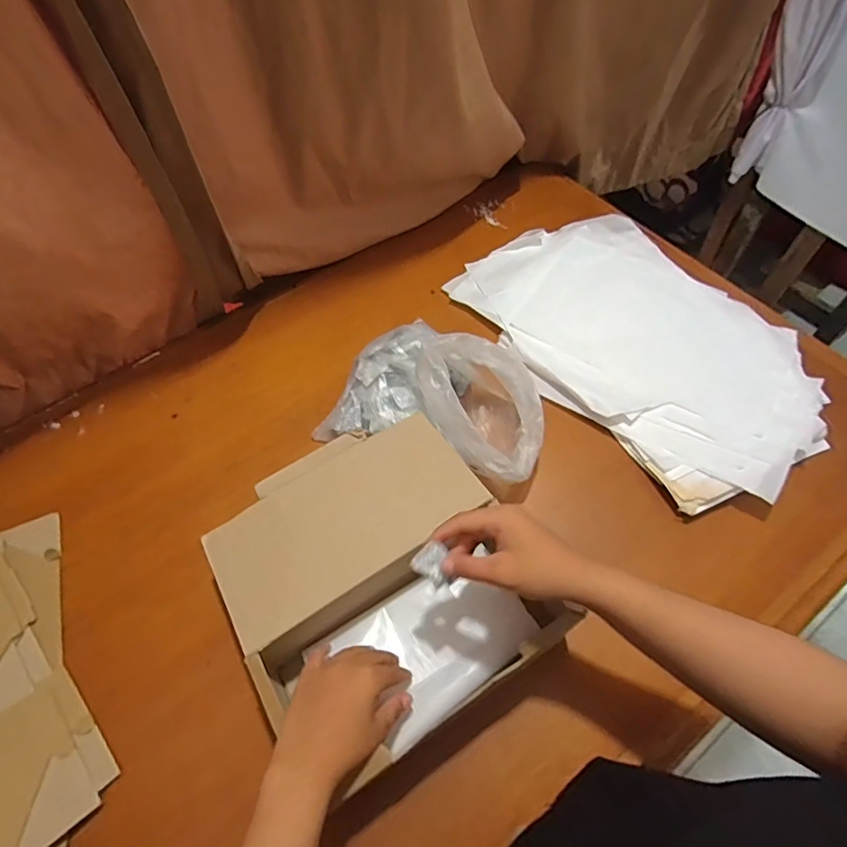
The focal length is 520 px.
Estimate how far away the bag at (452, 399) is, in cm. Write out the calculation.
Edge pixels: (348, 377), (544, 423)
Physical span ~ 24.2 cm
Span in the image = sqrt((544 - 348)**2 + (423 - 377)**2) = 201 px
Distance = focal length * physical span / span in the image = 520 * 24.2 / 201 = 62.6 cm
